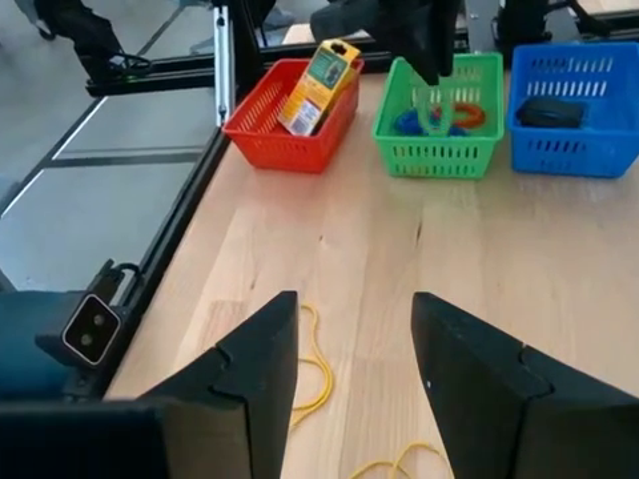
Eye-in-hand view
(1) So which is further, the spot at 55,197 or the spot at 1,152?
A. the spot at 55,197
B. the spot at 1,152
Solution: B
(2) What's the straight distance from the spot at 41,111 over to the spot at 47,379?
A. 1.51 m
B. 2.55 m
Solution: B
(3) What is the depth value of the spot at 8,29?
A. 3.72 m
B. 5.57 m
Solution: A
